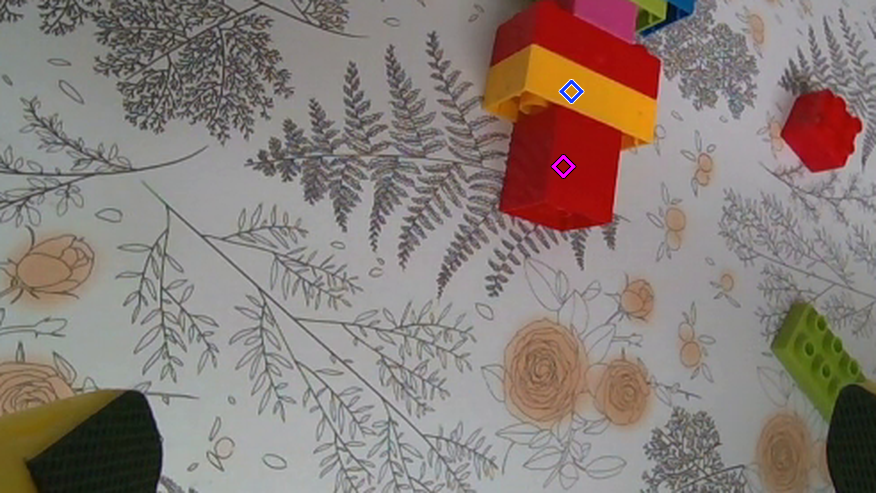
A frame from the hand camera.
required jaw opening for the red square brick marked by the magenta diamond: 43 mm
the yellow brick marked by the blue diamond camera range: 265 mm
